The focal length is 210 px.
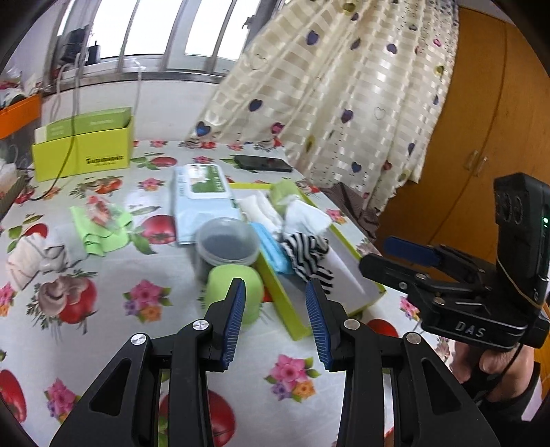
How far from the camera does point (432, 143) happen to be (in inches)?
28.85

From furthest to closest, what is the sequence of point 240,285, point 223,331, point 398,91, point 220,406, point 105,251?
point 398,91, point 105,251, point 220,406, point 240,285, point 223,331

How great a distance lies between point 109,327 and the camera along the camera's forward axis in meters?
0.15

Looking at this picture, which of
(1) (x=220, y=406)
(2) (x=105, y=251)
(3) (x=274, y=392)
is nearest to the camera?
(1) (x=220, y=406)

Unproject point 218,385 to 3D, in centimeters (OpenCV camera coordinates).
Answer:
(-5.1, 14.3, 15.3)

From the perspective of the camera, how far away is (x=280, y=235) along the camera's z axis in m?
0.32

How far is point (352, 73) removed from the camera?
1.651 ft

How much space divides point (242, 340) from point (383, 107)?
0.87 metres

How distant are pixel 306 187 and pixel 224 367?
1.674 ft

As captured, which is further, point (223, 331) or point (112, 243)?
point (112, 243)

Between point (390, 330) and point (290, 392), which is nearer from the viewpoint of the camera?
point (290, 392)

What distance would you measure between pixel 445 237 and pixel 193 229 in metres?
1.02

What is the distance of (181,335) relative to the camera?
6.9cm

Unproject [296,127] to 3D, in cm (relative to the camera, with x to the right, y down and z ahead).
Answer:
(8.1, -36.0, 66.9)

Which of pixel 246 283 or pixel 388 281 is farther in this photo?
pixel 246 283

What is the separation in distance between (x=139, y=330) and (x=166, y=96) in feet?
1.94

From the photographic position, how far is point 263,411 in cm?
14.2

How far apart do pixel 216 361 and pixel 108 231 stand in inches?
10.98

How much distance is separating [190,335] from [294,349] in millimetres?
171

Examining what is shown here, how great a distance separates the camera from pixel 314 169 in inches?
32.85

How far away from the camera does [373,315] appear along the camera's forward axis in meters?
0.27

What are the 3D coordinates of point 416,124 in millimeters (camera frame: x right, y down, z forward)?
(627, -465, 686)

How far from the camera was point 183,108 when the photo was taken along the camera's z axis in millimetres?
505
